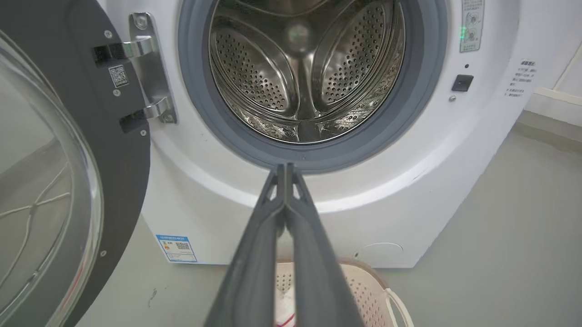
the grey porthole seal at [423, 91] to the point at [354, 193] straight line	20 centimeters
lens-to-grey porthole seal at [423, 91] distance	31 centimeters
farthest of the point at [467, 122] and the point at [536, 217]	the point at [536, 217]
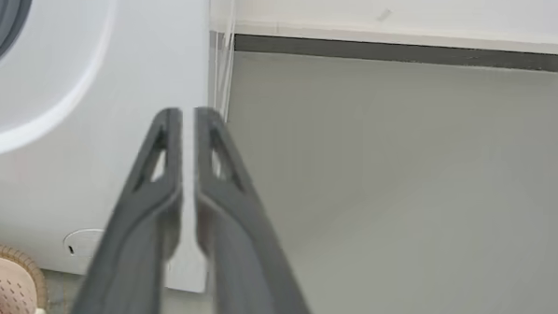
the point at [265, 149] to the point at [492, 89] straight line	49 centimeters
lens-to-point at [481, 231] distance	75 centimeters
farthest of the point at [451, 264] and the point at [265, 149]	the point at [265, 149]
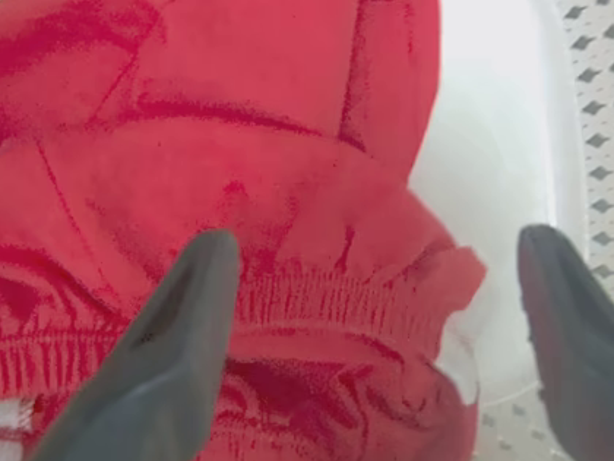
the red garment at [164, 97] to the point at [550, 192] straight line	16 centimeters
lens-to-red garment at [164, 97] distance	24 centimeters
farthest of the point at [550, 192] and the point at [256, 41]	the point at [550, 192]
